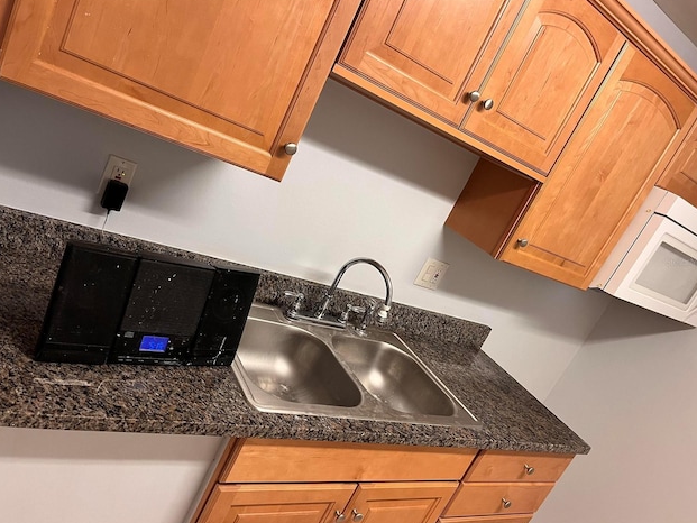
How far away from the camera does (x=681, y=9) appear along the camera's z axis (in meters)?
1.86

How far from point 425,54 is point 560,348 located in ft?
5.99

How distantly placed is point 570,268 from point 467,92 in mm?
808

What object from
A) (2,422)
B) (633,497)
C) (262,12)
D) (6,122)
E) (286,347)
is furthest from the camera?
(633,497)

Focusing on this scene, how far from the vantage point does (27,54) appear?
851 millimetres

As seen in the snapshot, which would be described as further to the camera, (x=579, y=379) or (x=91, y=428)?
(x=579, y=379)

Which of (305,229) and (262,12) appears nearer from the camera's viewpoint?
(262,12)

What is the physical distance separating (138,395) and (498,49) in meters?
1.15

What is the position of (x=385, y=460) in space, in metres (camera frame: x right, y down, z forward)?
(0.09, 0.50, 1.27)

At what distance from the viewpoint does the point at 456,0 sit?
119cm

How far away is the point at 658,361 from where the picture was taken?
2.26m

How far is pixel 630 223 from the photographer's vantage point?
70.2 inches

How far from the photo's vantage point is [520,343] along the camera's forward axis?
237 cm

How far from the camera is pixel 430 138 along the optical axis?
1725 mm

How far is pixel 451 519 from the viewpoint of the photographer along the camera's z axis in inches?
60.0

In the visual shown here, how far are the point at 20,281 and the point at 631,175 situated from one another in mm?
1804

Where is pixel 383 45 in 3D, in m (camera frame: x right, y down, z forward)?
(0.08, -0.49, 1.15)

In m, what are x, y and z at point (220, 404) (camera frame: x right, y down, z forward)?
(-0.26, 0.29, 1.04)

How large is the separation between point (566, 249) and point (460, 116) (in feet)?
2.25

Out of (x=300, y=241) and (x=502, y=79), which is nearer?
(x=502, y=79)

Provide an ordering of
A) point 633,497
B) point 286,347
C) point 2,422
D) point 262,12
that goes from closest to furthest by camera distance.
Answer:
point 2,422 → point 262,12 → point 286,347 → point 633,497

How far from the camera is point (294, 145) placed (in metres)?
1.11

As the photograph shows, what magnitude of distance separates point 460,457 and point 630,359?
4.59 feet
